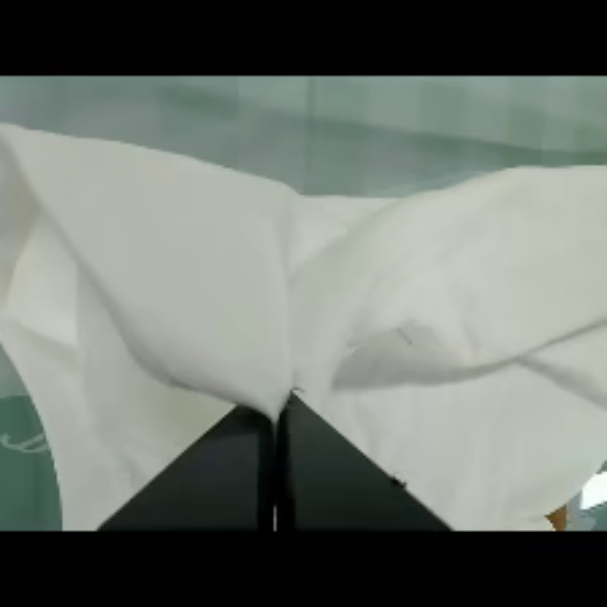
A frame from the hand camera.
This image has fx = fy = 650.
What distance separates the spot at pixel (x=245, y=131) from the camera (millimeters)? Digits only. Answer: 295
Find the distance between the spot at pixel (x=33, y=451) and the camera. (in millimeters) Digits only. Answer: 252
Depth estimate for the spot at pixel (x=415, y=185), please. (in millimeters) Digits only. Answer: 360
